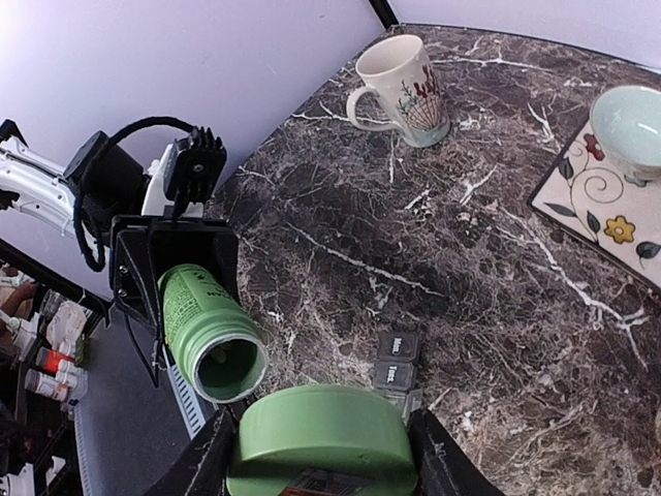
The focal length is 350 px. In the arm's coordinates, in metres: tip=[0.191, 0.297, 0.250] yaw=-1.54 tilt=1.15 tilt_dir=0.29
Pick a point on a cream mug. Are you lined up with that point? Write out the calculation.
Cream mug: pixel (396, 71)
Where the gripper would land if lowered vertically: (321, 428)
Error right in the image ~ 0.040 m
Error up in the image ~ 0.368 m
Image right, in the arm's axes = (cos(yaw), sin(yaw)) = (cos(-1.54), sin(-1.54)) = (0.031, -1.000)
Image up, in the arm's axes = (-sin(yaw), cos(yaw)) = (1.000, 0.031)
Move = error right * image right + error up * image up = 0.040 * (0.031, -1.000) + 0.368 * (1.000, 0.031) = (0.369, -0.029) m
Goal = tip + move = (0.191, 0.297) + (0.369, -0.029) = (0.560, 0.268) m
Length of the move = sqrt(0.369**2 + (-0.029)**2) = 0.370 m
Lined up (within 0.02 m)? 0.370 >= 0.02, so no
